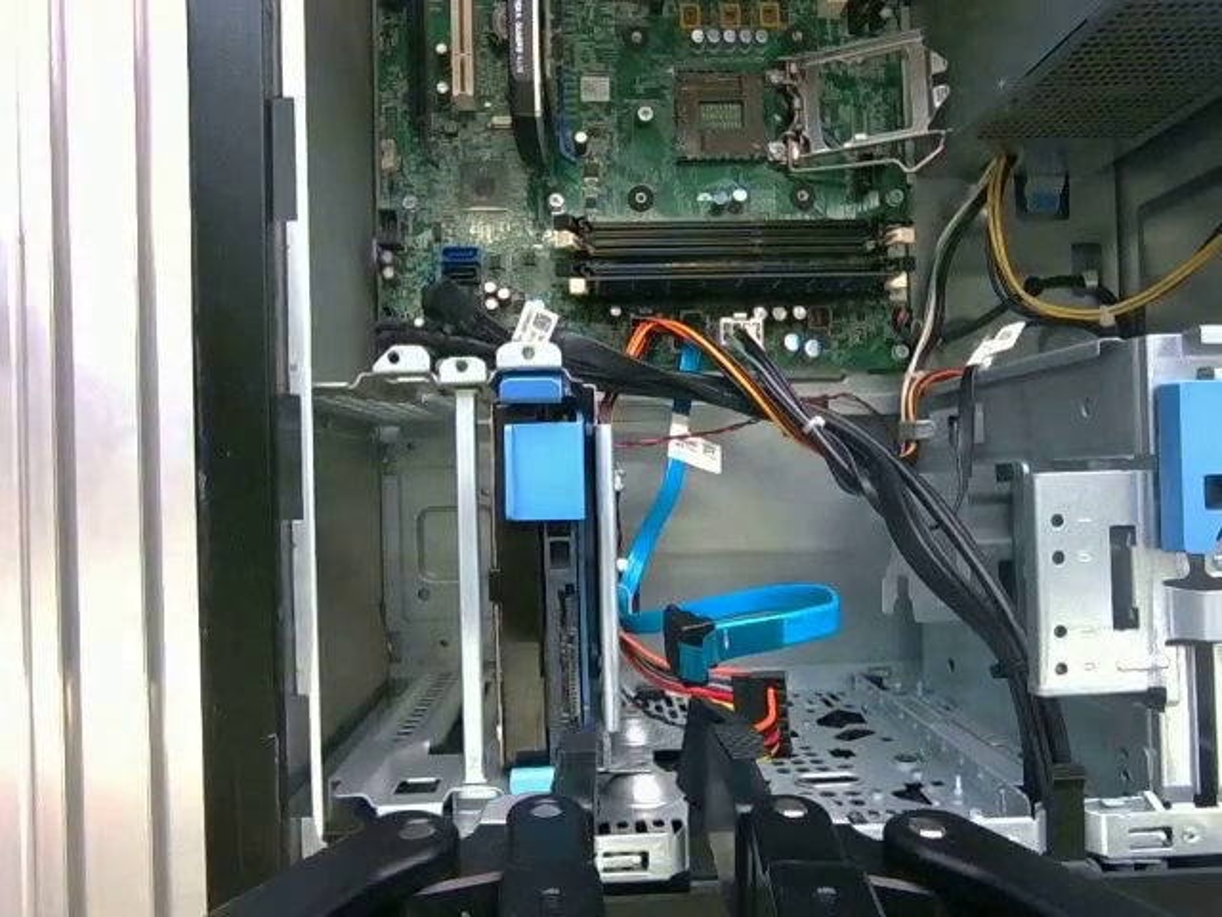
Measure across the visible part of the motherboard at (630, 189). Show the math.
True span ≈ 24.3 cm
Edges: (379, 189), (907, 189)
Span in the image = 907 − 379 = 528 px
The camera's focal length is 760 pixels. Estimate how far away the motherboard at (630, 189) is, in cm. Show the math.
Distance = focal length × true span / span in the image = 760 × 24.3 / 528 = 35.0 cm
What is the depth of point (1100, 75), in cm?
27.0
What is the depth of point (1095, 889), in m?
0.095
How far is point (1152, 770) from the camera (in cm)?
20.9
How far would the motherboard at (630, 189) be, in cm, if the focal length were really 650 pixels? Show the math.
Distance = focal length × true span / span in the image = 650 × 24.3 / 528 = 29.9 cm
